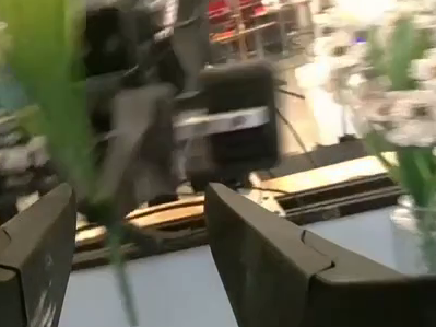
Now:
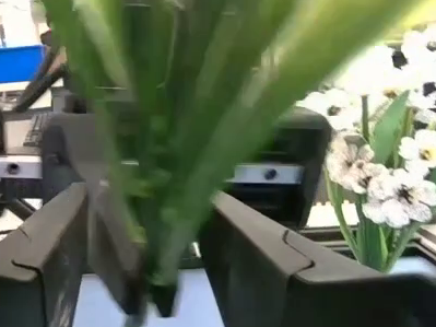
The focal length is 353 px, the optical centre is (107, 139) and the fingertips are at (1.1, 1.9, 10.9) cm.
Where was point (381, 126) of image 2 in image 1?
[394, 54]
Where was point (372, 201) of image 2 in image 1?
[395, 127]
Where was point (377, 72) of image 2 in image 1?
[380, 5]
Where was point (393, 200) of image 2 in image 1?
[414, 120]
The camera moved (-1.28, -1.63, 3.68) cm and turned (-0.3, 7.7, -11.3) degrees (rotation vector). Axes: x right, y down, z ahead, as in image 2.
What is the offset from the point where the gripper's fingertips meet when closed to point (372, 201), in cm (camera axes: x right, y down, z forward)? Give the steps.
In image 1: (395, 127)
Lens distortion: small
Without the rotation = (395, 127) rotated by (0.3, -7.7, 11.3) degrees = (321, 173)
Shift in x = 321 - 372 = -51 px
Pixels from centre = 321 - 107 = 214 px
Depth = (focal length * move right - pixels from centre * move ahead) / shift = (353 * (-1.28) - 214 * 3.68) / (-51) = (-451.84 - 787.52) / (-51) = -1239.36 / (-51) = 24.3 cm
Right of the camera ~ 18.4 cm
Down from the camera ~ 4.3 cm
From the fingertips = (right, down, depth) - fingertips = (18.4, 4.3, 24.3) - (1.1, 1.9, 10.9) = (17.3, 2.4, 13.4) cm
If I closed now, would that point be between the fingertips? no
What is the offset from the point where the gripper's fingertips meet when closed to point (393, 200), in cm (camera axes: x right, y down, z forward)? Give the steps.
In image 1: (414, 120)
Lens distortion: small
Without the rotation = (414, 120) rotated by (0.3, -7.7, 11.3) degrees = (337, 170)
Shift in x = 337 - 393 = -56 px
Pixels from centre = 337 - 107 = 230 px
Depth = (focal length * move right - pixels from centre * move ahead) / shift = (353 * (-1.28) - 230 * 3.68) / (-56) = (-451.84 - 846.4) / (-56) = -1298.24 / (-56) = 23.2 cm
Right of the camera ~ 19.1 cm
Down from the camera ~ 4.1 cm
From the fingertips = (right, down, depth) - fingertips = (19.1, 4.1, 23.2) - (1.1, 1.9, 10.9) = (18.0, 2.2, 12.3) cm
If I closed now, would that point be between the fingertips? no
